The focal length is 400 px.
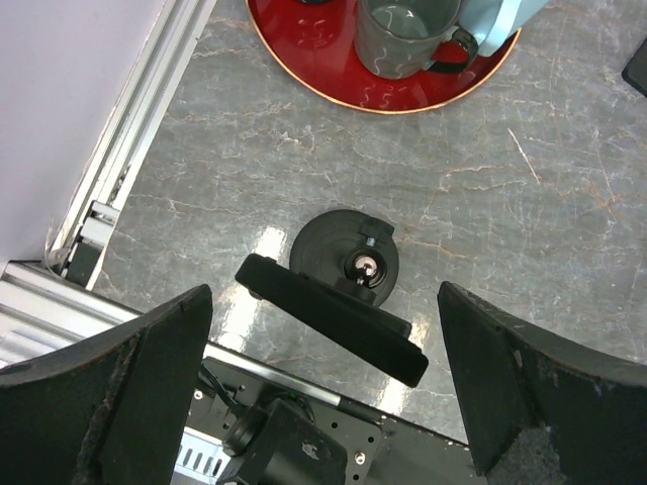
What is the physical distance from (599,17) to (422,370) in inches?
20.25

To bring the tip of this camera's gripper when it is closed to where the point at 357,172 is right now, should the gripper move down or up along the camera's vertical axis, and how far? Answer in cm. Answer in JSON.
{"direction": "up", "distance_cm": 9.5}

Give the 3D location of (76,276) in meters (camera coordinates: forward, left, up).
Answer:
(0.403, 0.260, -0.033)

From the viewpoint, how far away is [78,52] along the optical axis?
0.367 meters

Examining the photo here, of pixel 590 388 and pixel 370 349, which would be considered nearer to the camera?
pixel 590 388

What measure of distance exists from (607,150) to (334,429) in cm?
42.5

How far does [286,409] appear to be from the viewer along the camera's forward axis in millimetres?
293

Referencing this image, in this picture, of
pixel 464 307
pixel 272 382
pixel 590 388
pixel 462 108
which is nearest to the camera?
pixel 590 388

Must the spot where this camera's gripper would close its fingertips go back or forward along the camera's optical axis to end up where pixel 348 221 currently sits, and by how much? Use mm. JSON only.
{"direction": "forward", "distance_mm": 253}

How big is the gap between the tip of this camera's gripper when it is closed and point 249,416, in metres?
0.182

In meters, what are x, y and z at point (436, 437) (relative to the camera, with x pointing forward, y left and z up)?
(0.410, -0.111, -0.200)

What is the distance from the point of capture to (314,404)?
1.313ft

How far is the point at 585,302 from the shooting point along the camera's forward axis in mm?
428

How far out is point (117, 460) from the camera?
8.4 cm

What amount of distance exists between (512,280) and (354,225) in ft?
0.598

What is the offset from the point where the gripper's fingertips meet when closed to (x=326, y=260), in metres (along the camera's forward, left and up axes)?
(0.246, 0.002, 0.003)

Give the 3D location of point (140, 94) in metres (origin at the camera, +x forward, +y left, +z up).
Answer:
(0.420, 0.202, 0.161)

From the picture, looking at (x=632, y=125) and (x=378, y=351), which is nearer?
(x=378, y=351)

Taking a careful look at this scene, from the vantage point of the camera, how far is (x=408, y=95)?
42.2 cm

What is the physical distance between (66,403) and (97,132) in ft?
1.423

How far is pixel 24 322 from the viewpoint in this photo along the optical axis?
0.393 metres

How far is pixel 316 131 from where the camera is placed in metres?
0.420

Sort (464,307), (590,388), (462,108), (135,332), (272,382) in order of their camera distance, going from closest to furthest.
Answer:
(590,388), (135,332), (464,307), (272,382), (462,108)

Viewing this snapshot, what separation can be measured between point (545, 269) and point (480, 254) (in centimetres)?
7.4

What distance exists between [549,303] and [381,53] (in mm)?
314

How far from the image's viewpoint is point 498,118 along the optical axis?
0.432m
